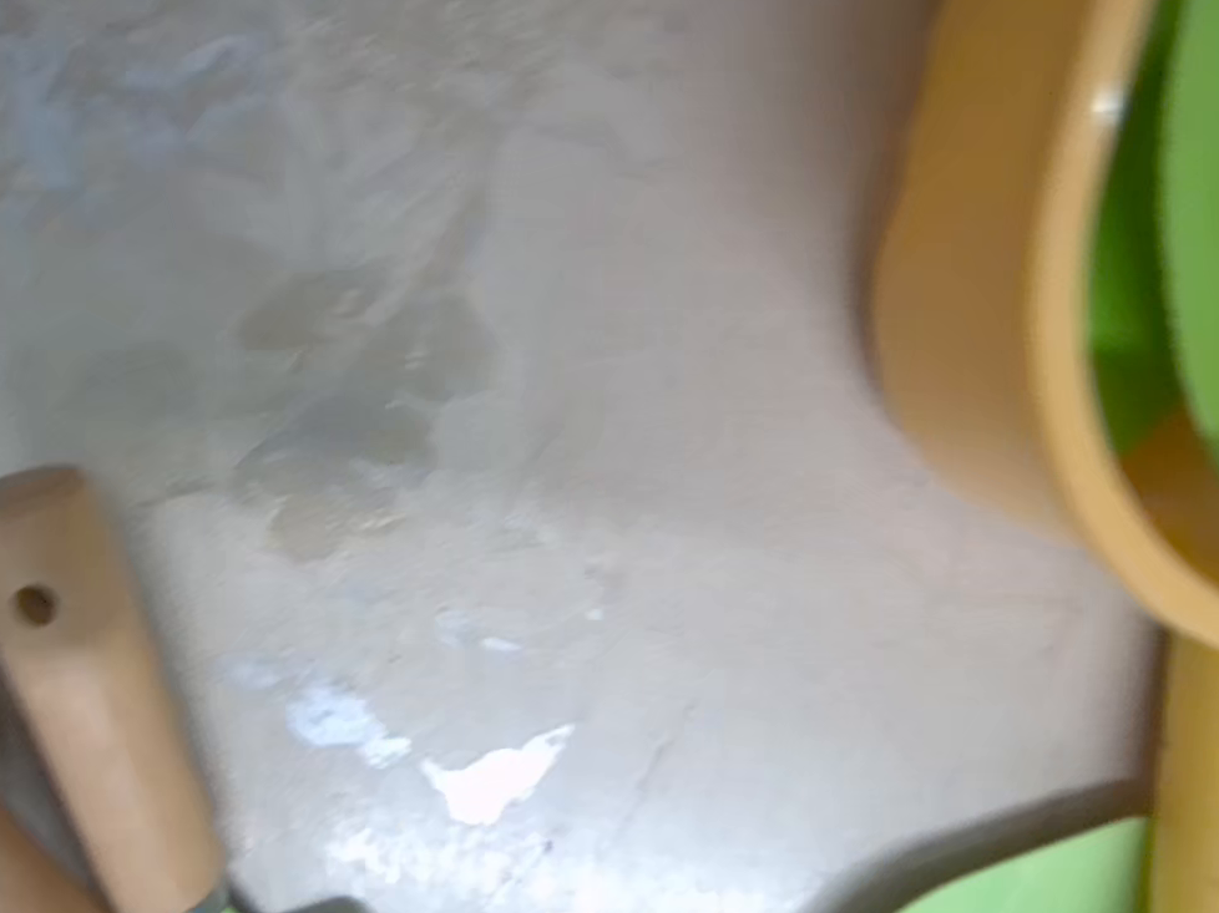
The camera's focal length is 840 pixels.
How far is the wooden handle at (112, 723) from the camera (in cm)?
14.1
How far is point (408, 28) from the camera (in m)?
0.151
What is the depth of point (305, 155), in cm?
15.3
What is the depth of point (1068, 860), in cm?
17.6
